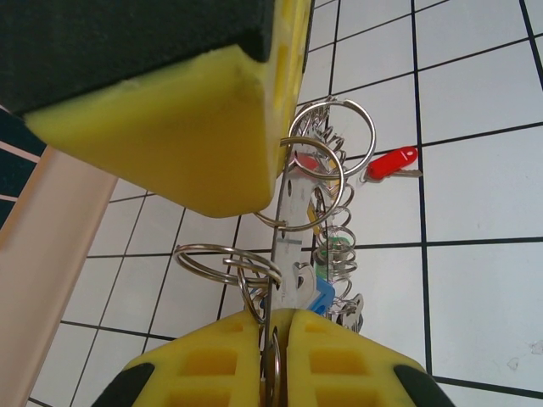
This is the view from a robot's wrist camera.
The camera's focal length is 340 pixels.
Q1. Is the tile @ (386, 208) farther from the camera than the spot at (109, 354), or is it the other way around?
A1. The spot at (109, 354) lies farther out.

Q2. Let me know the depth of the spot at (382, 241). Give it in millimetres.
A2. Around 295 mm.

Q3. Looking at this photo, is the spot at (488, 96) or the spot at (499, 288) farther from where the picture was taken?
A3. The spot at (488, 96) sits farther back.

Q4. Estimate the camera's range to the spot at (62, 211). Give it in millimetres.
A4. 551 mm.

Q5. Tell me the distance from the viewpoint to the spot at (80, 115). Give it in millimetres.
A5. 42 mm, roughly.

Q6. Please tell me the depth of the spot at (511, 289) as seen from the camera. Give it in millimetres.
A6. It's about 231 mm away.

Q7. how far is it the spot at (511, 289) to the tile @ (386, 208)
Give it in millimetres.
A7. Best guess: 113 mm.

